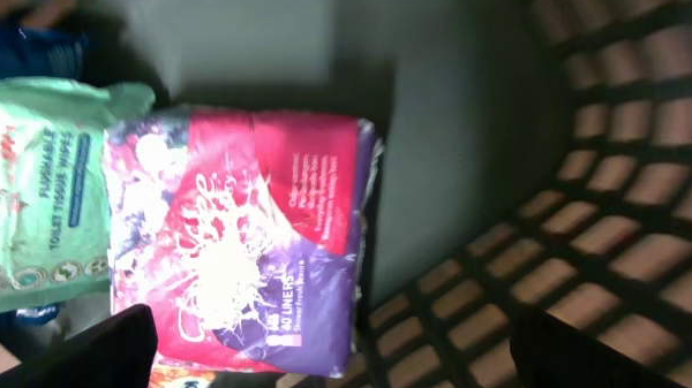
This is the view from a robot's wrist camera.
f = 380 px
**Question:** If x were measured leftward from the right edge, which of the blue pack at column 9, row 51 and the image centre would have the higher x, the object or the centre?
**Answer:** the object

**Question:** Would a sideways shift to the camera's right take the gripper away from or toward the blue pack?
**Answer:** away from

